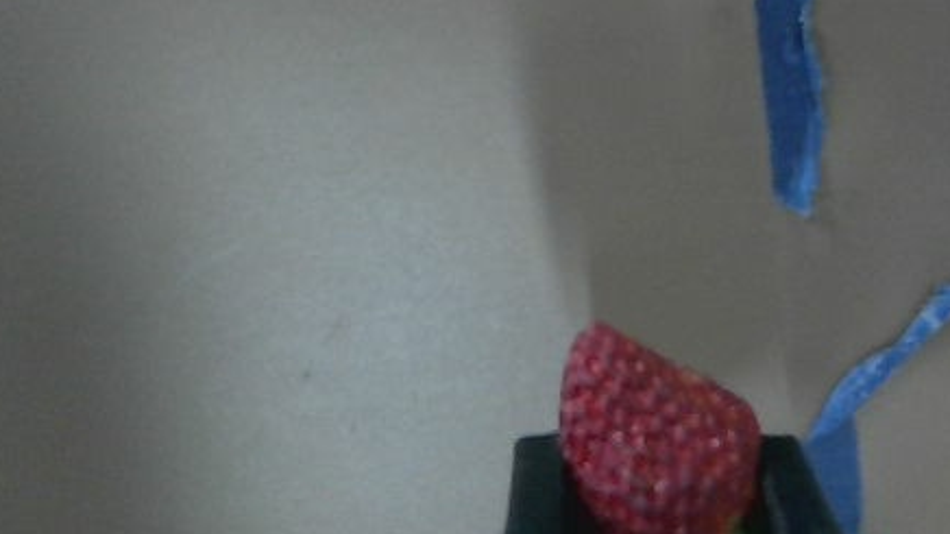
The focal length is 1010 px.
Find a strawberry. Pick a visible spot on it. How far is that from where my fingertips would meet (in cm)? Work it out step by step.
Where the fingertips would meet: pixel (657, 501), depth ≈ 16.0 cm
Strawberry: pixel (661, 447), depth ≈ 13.6 cm
Ahead = object depth - fingertip depth = 13.6 - 16.0 = -2.4 cm
Right of the fingertips ≈ -0.1 cm
Down from the fingertips ≈ -1.6 cm
Total distance = √(ahead² + right² + down²) = √((-2.4)² + (-0.1)² + (-1.6)²) = 2.9 cm
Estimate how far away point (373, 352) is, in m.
0.18
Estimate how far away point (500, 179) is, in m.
0.17
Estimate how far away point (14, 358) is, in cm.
18.3
